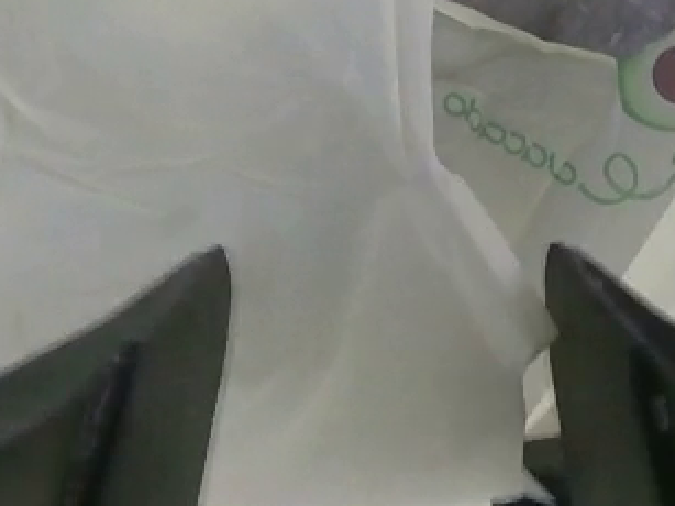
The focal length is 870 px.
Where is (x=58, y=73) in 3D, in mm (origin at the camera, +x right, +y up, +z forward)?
(-79, 51, 247)

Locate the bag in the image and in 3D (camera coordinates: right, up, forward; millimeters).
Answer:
(9, 71), at (-94, 52, 249)

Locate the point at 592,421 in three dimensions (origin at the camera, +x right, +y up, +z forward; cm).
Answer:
(3.4, -2.2, 11.5)

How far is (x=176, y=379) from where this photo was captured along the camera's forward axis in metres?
0.115

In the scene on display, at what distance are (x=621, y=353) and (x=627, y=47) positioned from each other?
0.865 feet

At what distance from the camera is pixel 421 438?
0.539 ft

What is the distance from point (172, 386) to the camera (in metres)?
0.113

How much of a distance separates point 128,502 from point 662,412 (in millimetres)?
57

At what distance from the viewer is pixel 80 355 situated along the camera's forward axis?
10.0 cm

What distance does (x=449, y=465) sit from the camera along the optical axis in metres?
0.162

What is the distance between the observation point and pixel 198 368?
0.126 m

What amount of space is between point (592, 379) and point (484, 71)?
21.7 centimetres

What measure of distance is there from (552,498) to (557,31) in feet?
0.720

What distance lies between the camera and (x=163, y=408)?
0.360 ft

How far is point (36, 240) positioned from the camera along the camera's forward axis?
0.261 metres
